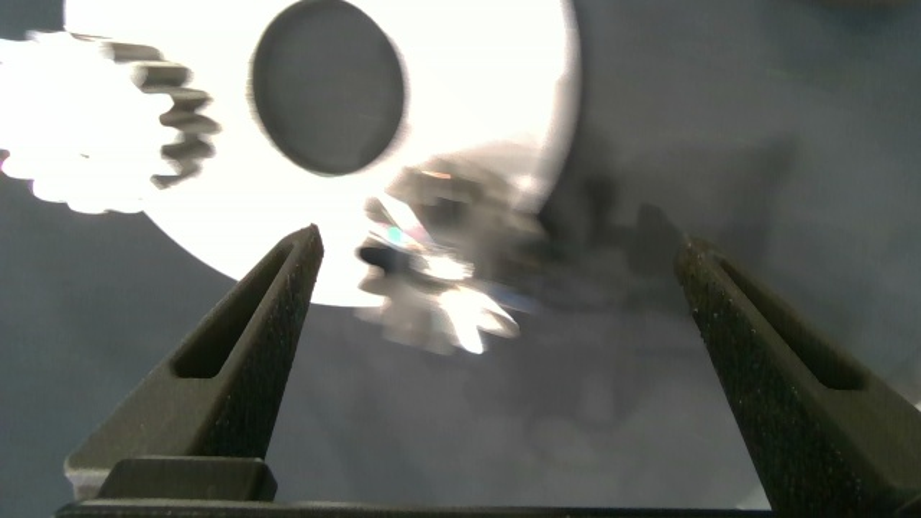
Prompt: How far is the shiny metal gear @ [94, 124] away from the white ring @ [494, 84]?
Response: 10.8cm

